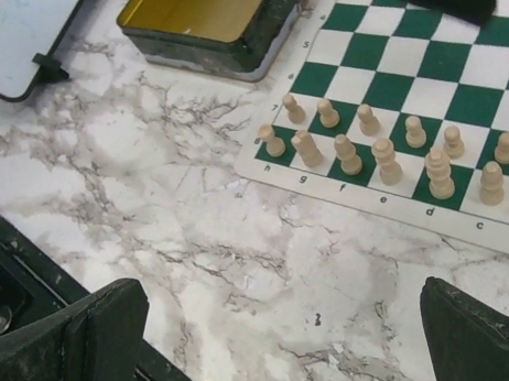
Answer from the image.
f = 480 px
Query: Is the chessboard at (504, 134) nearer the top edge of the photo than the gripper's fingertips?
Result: Yes.
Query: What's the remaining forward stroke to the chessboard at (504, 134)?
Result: 18.5 centimetres.
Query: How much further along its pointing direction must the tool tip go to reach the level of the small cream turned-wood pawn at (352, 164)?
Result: 20.8 centimetres.
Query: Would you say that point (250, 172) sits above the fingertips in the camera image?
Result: Yes.
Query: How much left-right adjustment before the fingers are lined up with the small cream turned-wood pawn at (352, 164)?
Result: Right by 4.9 centimetres.
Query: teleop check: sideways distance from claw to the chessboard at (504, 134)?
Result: Right by 15.1 centimetres.
